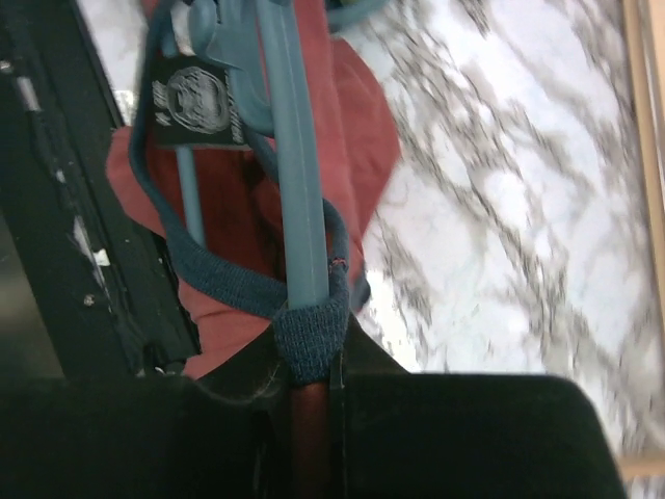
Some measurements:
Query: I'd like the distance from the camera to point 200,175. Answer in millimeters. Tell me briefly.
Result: Relative to the camera, point 200,175 sits at a depth of 164 mm.
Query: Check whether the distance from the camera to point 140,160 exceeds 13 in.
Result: no
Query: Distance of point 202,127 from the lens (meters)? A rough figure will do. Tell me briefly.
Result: The z-distance from the camera to point 202,127 is 0.16 m.
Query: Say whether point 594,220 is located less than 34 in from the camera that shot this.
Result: yes
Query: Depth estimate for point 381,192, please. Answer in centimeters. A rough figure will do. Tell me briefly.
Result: The depth of point 381,192 is 39 cm.
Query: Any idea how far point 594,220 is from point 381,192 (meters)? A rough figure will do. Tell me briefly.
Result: As the crow flies, point 594,220 to point 381,192 is 0.23 m.
